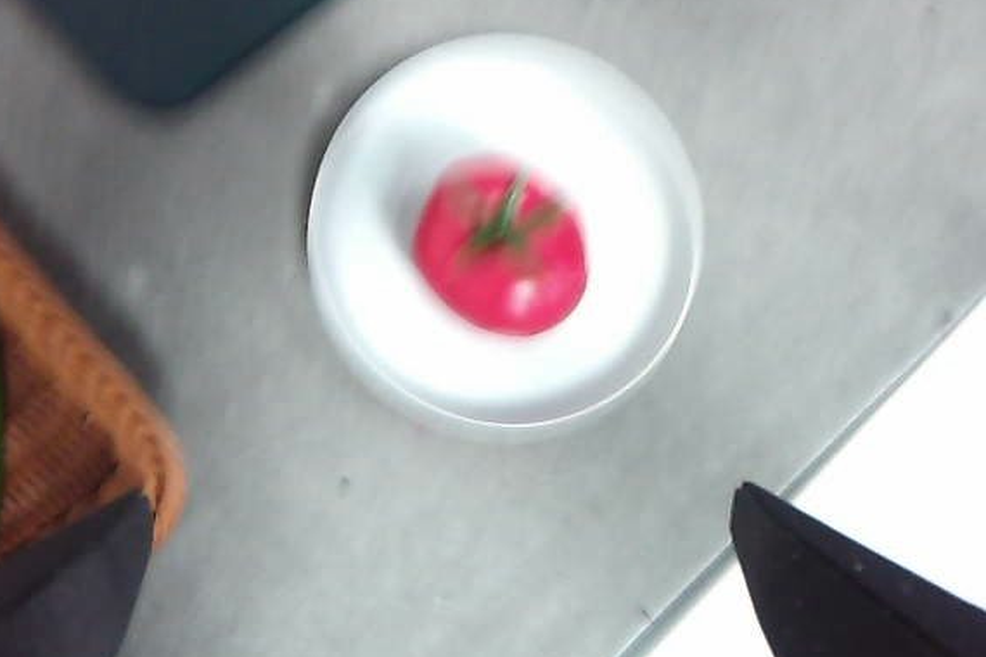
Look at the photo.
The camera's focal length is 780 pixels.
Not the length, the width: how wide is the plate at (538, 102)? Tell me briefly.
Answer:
18.9 centimetres
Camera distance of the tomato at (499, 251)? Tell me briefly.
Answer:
34.0 centimetres or so.
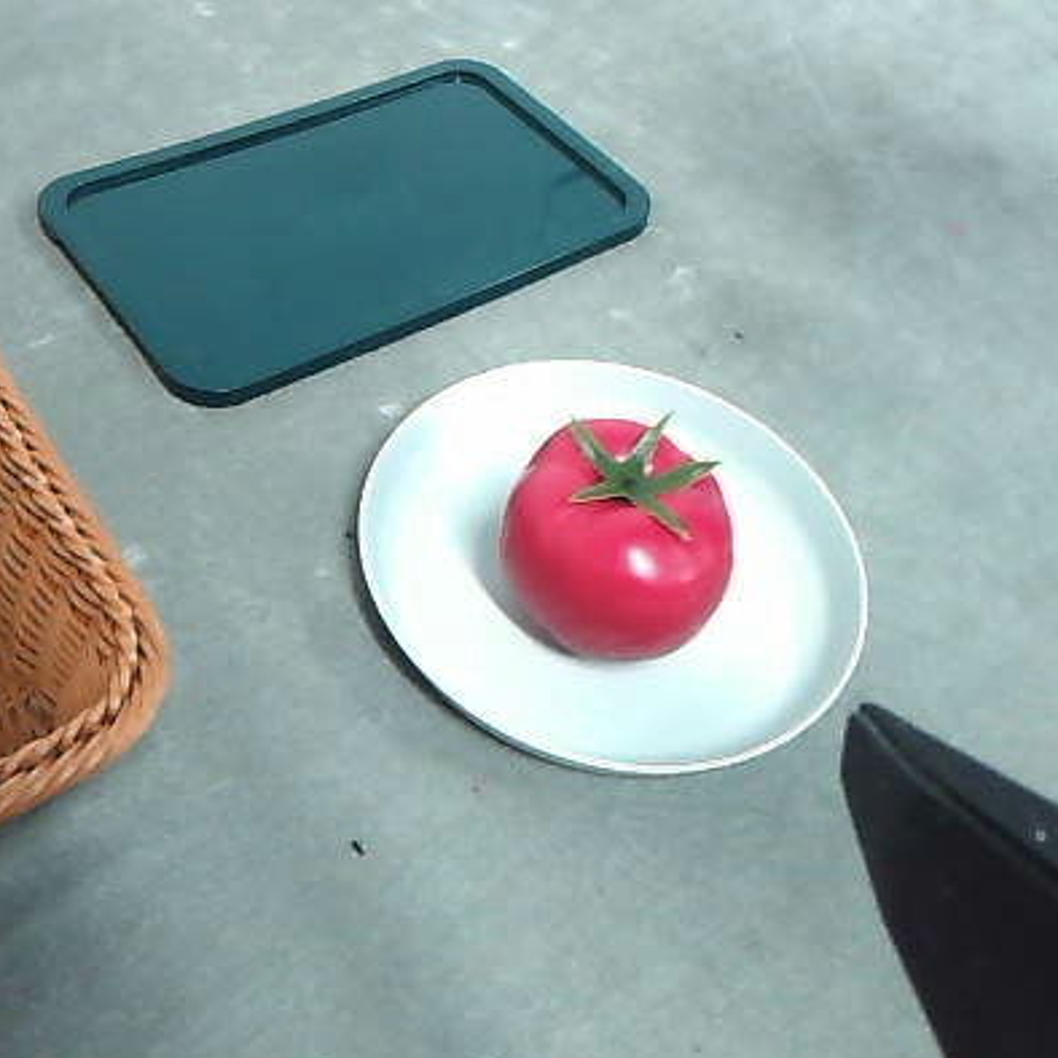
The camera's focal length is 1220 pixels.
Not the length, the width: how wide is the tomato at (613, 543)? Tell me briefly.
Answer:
8.0 centimetres
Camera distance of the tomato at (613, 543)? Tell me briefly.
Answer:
41.1 centimetres or so.
